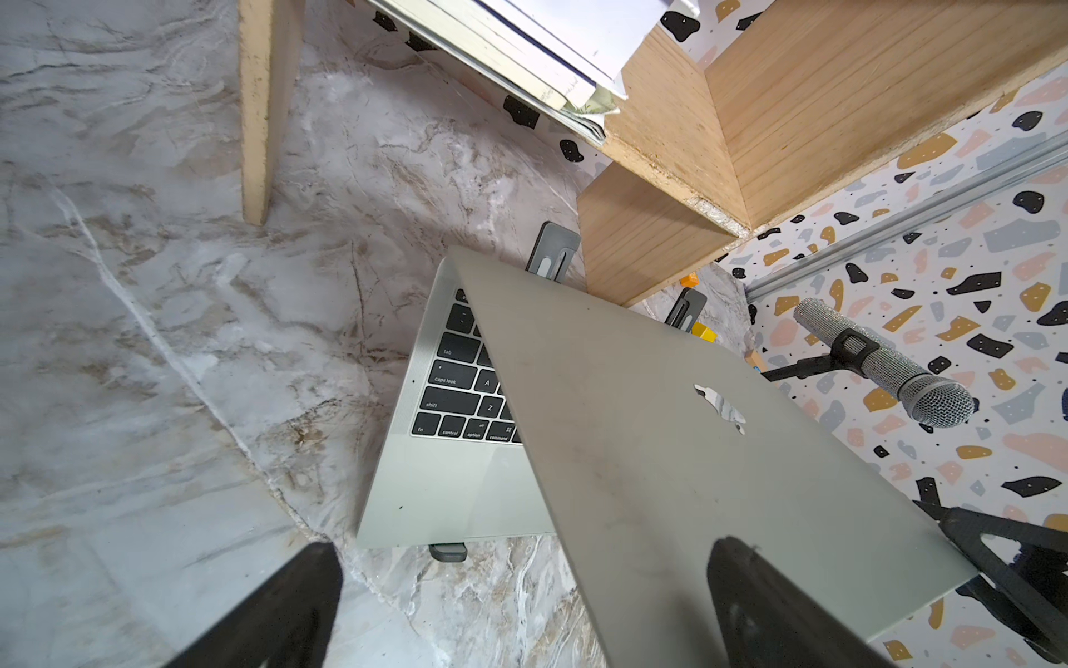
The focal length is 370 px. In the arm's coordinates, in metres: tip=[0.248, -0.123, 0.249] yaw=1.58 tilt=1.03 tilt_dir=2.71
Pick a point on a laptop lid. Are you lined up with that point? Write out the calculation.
Laptop lid: at (654, 476)
Going straight down, the gripper lands at: (338, 540)
Gap right in the image ≈ 0.073 m
Gap up in the image ≈ 0.025 m
Image right, in the arm's axes = (cos(yaw), sin(yaw)) = (cos(1.58), sin(1.58)) = (-0.009, 1.000)
Image up, in the arm's axes = (-sin(yaw), cos(yaw)) = (-1.000, -0.009)
Move = gap right × image right + gap up × image up = 0.073 × (-0.009, 1.000) + 0.025 × (-1.000, -0.009) = (-0.026, 0.073) m
Goal = tip + move = (0.248, -0.123) + (-0.026, 0.073) = (0.222, -0.050) m
Distance to move = √((-0.026)² + 0.073²) = 0.077 m
Lined up (within 0.02 m)? 0.077 ≥ 0.02, so no
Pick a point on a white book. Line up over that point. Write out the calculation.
White book: at (543, 59)
Going straight down, the gripper lands at: (338, 540)
Gap right in the image ≈ 0.006 m
Gap up in the image ≈ 0.194 m
Image right, in the arm's axes = (cos(yaw), sin(yaw)) = (cos(1.58), sin(1.58)) = (-0.009, 1.000)
Image up, in the arm's axes = (-sin(yaw), cos(yaw)) = (-1.000, -0.009)
Move = gap right × image right + gap up × image up = 0.006 × (-0.009, 1.000) + 0.194 × (-1.000, -0.009) = (-0.194, 0.004) m
Goal = tip + move = (0.248, -0.123) + (-0.194, 0.004) = (0.054, -0.119) m
Distance to move = √((-0.194)² + 0.004²) = 0.194 m
Lined up before the move (within 0.02 m)? 0.194 ≥ 0.02, so no
